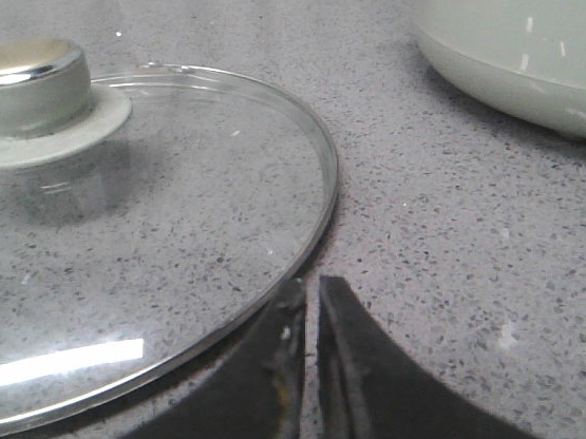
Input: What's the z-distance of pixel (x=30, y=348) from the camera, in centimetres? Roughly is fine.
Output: approximately 17 cm
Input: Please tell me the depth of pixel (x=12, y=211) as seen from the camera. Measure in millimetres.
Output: approximately 231 mm
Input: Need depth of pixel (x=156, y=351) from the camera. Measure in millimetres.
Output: approximately 167 mm
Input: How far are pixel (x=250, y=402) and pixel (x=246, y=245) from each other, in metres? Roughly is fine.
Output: approximately 0.14 m
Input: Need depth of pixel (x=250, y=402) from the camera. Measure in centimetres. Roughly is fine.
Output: approximately 7 cm
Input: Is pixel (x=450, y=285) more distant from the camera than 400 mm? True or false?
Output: false
